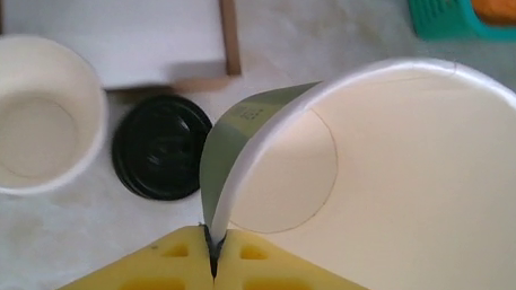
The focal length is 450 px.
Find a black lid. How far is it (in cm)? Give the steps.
Position in the image: (157, 147)
Edges: (148, 198), (170, 95)
Span in pixels = sqrt((170 - 148)^2 + (198 - 95)^2) = 105 px
Real span: about 8.7 cm
Depth = focal length * real span / span in pixels = 450 * 8.7 / 105 = 37.3 cm
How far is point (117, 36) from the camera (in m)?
0.400
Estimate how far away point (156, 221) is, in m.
0.403
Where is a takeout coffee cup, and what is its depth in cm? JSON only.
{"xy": [22, 110], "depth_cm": 33.8}
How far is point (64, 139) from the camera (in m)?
0.347
